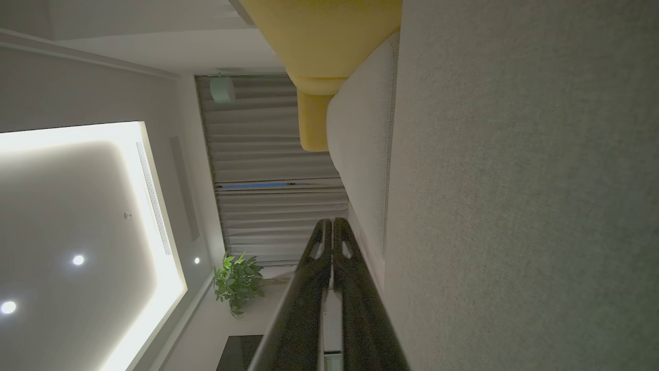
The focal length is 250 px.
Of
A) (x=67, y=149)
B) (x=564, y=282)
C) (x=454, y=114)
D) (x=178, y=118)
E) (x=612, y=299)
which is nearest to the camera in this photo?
(x=612, y=299)

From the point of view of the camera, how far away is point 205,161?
144.63 inches

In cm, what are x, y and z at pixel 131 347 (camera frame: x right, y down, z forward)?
(-191.0, 135.4, 236.1)

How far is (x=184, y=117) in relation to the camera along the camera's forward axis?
3462 millimetres

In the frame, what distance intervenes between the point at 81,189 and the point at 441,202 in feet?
9.086

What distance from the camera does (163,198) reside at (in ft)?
10.139

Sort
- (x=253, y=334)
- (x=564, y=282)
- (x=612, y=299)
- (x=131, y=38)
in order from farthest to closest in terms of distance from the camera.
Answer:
(x=253, y=334), (x=131, y=38), (x=564, y=282), (x=612, y=299)

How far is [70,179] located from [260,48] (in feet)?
5.937

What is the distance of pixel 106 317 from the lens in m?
2.167

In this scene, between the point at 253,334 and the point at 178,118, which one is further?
the point at 178,118

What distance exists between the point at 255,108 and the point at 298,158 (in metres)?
0.893

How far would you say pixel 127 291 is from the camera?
2471mm

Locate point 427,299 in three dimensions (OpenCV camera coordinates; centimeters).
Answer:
(9.9, 9.4, 25.6)

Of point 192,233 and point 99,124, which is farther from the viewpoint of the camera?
point 192,233

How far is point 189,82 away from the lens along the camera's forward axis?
3320 mm

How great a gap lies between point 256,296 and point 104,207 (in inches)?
85.75

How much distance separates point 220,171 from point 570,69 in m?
4.128

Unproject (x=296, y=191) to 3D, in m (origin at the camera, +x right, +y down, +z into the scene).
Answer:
(-0.521, -0.229, 3.951)

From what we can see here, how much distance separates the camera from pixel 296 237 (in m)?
4.218

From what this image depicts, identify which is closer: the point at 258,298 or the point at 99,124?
the point at 99,124

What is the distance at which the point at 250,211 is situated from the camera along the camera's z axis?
4.043 metres

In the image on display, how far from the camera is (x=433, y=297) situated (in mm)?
242

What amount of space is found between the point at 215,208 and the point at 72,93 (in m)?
2.227
